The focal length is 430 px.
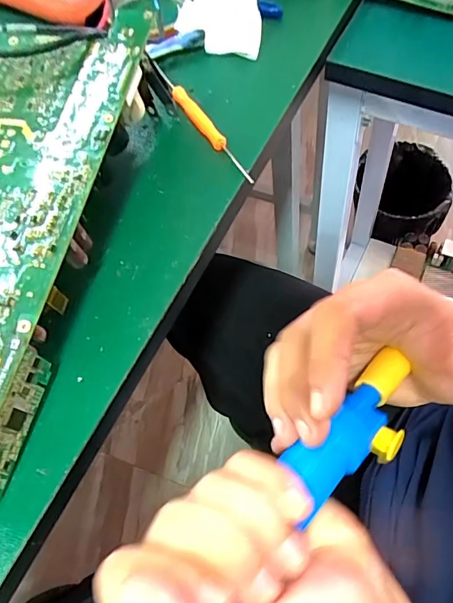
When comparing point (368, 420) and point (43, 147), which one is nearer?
point (368, 420)

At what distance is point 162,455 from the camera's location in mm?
1074

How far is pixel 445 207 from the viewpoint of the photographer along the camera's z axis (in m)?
1.003

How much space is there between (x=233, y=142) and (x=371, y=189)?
2.007 ft

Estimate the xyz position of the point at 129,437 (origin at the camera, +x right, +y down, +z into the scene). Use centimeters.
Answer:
(-22.8, 34.7, 106.5)

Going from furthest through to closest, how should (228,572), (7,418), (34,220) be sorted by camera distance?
(34,220) > (7,418) > (228,572)

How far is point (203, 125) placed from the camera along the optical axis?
16.13 inches

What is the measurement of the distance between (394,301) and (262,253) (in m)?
1.100

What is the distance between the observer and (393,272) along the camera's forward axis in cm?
19.0

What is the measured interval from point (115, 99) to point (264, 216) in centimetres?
92.5

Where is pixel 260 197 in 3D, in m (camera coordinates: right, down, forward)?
(0.107, -0.261, 1.233)

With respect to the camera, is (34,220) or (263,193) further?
(263,193)

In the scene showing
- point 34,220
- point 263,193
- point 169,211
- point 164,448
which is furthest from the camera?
point 263,193

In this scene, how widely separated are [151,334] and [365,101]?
362 mm

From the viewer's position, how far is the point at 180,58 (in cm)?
47.4

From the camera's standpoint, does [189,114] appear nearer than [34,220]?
No

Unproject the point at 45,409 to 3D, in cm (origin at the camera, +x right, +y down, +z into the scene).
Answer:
(-11.1, 7.3, 28.8)

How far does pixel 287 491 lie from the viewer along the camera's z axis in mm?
147

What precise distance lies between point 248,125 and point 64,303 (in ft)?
1.009

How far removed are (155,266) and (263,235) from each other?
94.2 cm

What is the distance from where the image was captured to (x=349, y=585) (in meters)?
0.139

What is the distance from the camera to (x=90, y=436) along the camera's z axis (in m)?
0.276

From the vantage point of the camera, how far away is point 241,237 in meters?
1.266
